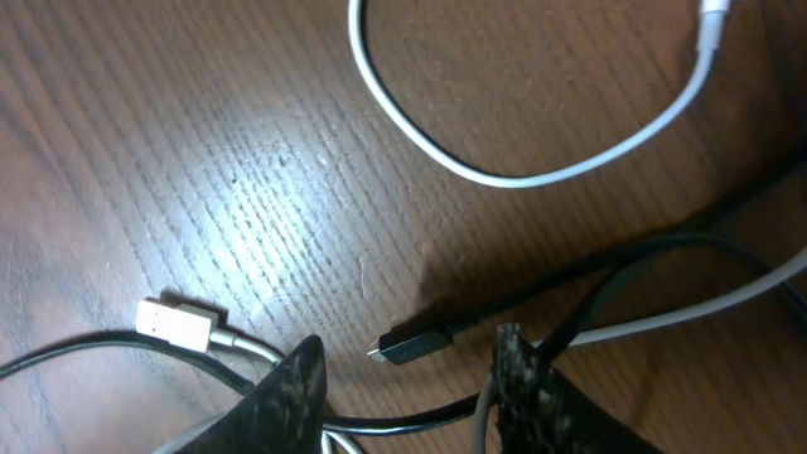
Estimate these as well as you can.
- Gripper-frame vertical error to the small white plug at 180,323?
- Shift 2.1 cm down.
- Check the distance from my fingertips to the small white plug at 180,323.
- Something like 9.3 cm.
